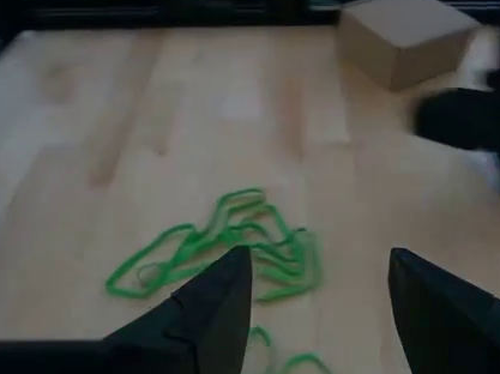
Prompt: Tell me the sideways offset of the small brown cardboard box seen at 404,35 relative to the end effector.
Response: It comes to 0.115 m to the right.

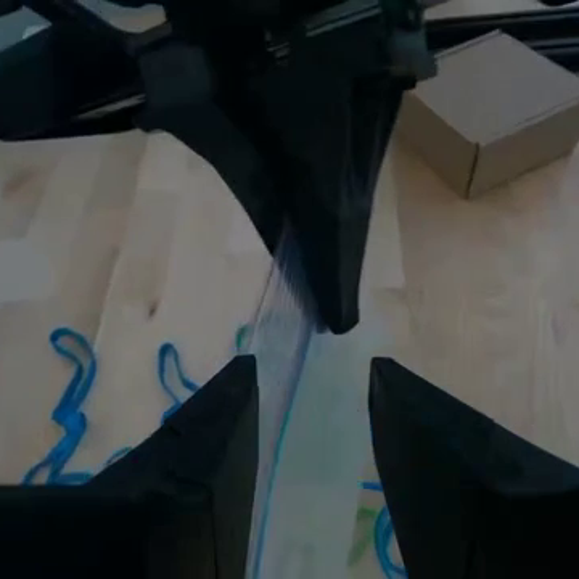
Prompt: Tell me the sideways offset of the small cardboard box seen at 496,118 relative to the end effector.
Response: It comes to 0.155 m to the right.

